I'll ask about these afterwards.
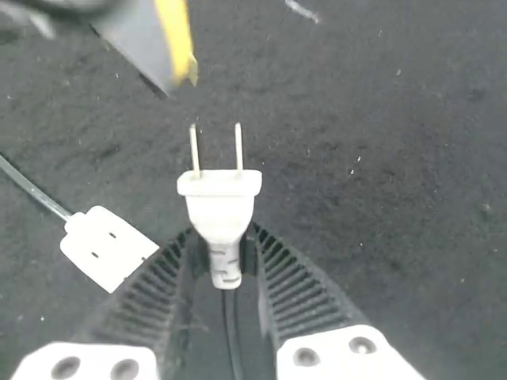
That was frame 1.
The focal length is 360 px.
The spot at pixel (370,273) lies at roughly 19.7 cm from the camera.
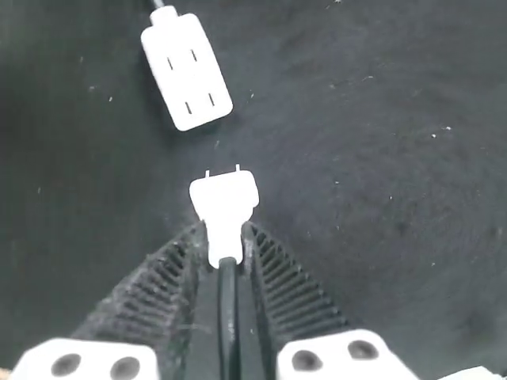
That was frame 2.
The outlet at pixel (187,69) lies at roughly 17.4 cm from the camera.
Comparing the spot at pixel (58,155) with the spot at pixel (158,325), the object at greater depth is the spot at pixel (58,155).
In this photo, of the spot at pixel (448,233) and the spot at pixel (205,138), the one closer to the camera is the spot at pixel (205,138).
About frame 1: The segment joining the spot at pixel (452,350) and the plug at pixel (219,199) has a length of 15.5 cm.
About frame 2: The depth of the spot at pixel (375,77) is 20.4 cm.
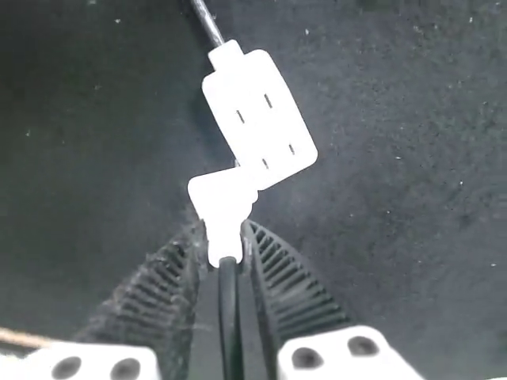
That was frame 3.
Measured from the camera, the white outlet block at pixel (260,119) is 12.6 cm away.
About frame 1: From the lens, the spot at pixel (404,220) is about 21.0 cm away.
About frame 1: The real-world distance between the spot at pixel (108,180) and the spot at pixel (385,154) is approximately 16.9 cm.
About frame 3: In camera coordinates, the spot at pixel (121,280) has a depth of 18.3 cm.
